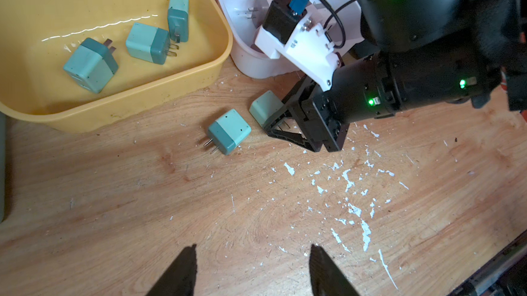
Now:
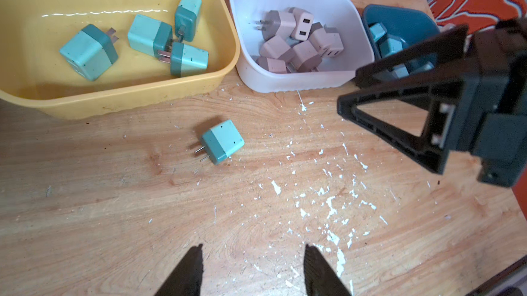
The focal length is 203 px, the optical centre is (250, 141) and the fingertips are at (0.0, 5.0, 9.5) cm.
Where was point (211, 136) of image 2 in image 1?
[218, 127]
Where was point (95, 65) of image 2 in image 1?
[98, 76]
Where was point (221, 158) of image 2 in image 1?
[230, 148]
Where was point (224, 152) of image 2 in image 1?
[233, 141]
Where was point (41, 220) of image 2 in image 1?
[69, 231]
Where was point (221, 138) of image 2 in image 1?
[228, 128]
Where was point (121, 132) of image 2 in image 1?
[131, 138]
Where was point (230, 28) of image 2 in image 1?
[220, 18]
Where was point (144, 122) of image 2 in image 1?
[151, 125]
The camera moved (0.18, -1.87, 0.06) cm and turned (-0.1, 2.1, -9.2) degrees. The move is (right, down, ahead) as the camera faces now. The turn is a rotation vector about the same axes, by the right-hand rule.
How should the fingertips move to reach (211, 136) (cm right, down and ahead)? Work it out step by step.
In image 1: (218, 127)
Lens distortion: small
With the camera's turn undone = (218, 127) rotated by (0.1, -2.1, 9.2) degrees = (213, 121)
Parallax in y = 121 - 136 = -15 px
Pixels from centre = 121 - 141 = -20 px
Depth = (focal length * move down - pixels from centre * move ahead) / parallax = (203 * (-1.87) - (-20) * 0.06) / (-15) = (-379.61 - (-1.2)) / (-15) = -378.41 / (-15) = 25.2 cm
Right of the camera = (x - centre x) * depth / focal length = (211 - 250) * 25.2 / 203 = -4.8 cm
Down from the camera = (y - centre y) * depth / focal length = (136 - 141) * 25.2 / 203 = -0.6 cm
Offset = (right, down, depth) - fingertips = (-4.8, -0.6, 25.2) - (0.0, 5.0, 9.5) = (-4.8, -5.6, 15.7) cm
Between the fingers? no
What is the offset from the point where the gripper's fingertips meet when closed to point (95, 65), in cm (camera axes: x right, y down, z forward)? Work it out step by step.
In image 1: (98, 76)
Lens distortion: small
With the camera's turn undone = (98, 76) rotated by (0.1, -2.1, 9.2) degrees = (99, 49)
Parallax in y = 49 - 65 = -16 px
Pixels from centre = 49 - 141 = -92 px
Depth = (focal length * move down - pixels from centre * move ahead) / parallax = (203 * (-1.87) - (-92) * 0.06) / (-16) = (-379.61 - (-5.52)) / (-16) = -374.09 / (-16) = 23.4 cm
Right of the camera: about -17.9 cm
Down from the camera: about -8.2 cm
Offset = (right, down, depth) - fingertips = (-17.9, -8.2, 23.4) - (0.0, 5.0, 9.5) = (-17.9, -13.2, 13.9) cm
Between the fingers? no
